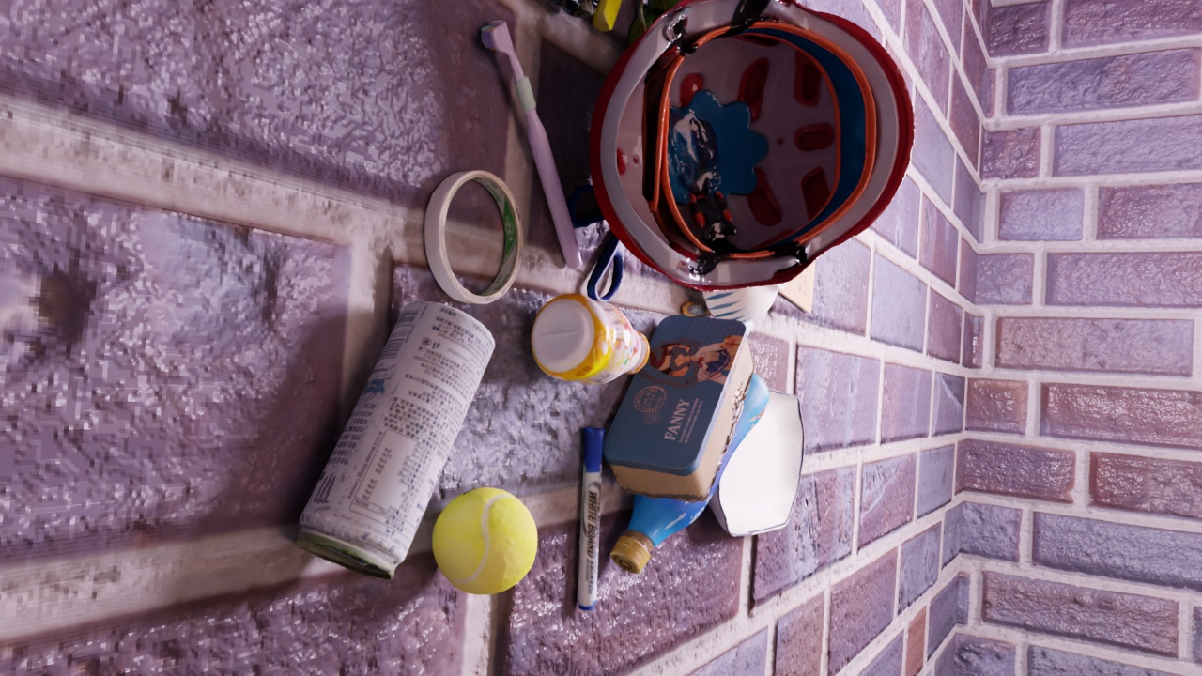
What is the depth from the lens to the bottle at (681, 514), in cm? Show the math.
Opposite edges: (769, 396), (611, 559)
Actual size across the line of sight ≈ 20.5 cm
Size in the image = √((769 - 611)² + (559 - 396)²) = 227 px
Focal length ≈ 860 px
Depth = focal length · actual size / size in the image = 860 · 20.5 / 227 = 77.7 cm
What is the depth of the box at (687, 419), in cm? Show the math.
Opposite edges: (714, 319), (645, 496)
Actual size across the line of sight ≈ 16.4 cm
Size in the image = √((714 - 645)² + (496 - 319)²) = 190 px
Depth = focal length · actual size / size in the image = 860 · 16.4 / 190 = 74.2 cm
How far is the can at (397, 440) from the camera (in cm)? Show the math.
Opposite edges: (462, 310), (337, 564)
Actual size across the line of sight ≈ 15.6 cm
Size in the image = √((462 - 337)² + (564 - 310)²) = 283 px
Depth = focal length · actual size / size in the image = 860 · 15.6 / 283 = 47.4 cm
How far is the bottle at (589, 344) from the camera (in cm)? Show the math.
Opposite edges: (530, 341), (648, 341)
Actual size across the line of sight ≈ 8.8 cm
Size in the image = 648 - 530 = 118 px
Depth = focal length · actual size / size in the image = 860 · 8.8 / 118 = 64.1 cm
